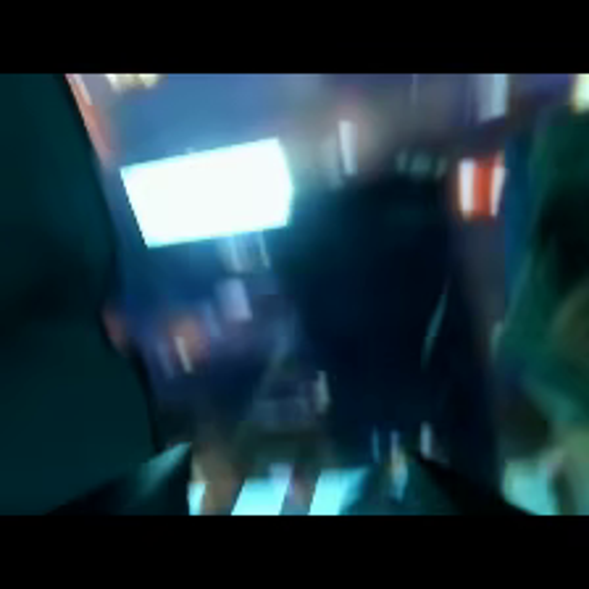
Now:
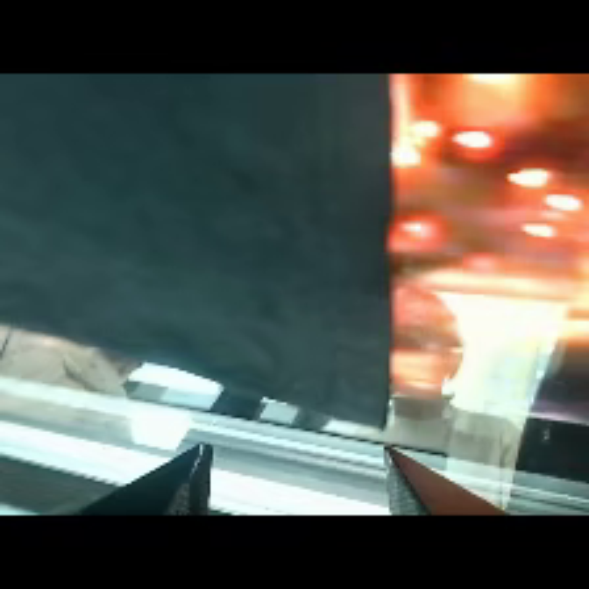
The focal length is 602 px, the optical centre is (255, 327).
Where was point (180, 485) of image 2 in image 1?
on the gripper
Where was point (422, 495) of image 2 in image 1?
on the gripper
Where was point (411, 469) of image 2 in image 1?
on the gripper
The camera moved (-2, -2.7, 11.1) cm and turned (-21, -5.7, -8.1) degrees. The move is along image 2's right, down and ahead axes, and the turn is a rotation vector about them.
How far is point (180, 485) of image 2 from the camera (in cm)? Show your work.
Same point in image 1: it moves with the camera, so can't triangulate
Estimated depth ≈ 16.1 cm
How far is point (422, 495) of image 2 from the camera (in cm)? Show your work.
Same point in image 1: it moves with the camera, so can't triangulate
Estimated depth ≈ 15.5 cm
